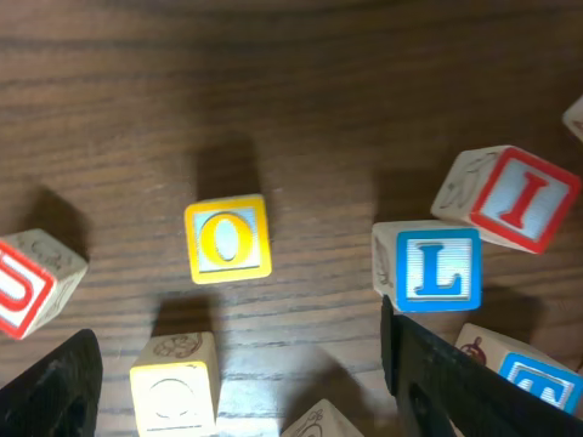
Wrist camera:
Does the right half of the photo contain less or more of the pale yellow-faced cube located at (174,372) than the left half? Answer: Less
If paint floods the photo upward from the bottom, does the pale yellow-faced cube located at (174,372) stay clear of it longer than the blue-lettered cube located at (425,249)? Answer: No
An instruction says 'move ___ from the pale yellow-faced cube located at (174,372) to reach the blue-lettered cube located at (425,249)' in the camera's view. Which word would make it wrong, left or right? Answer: Left
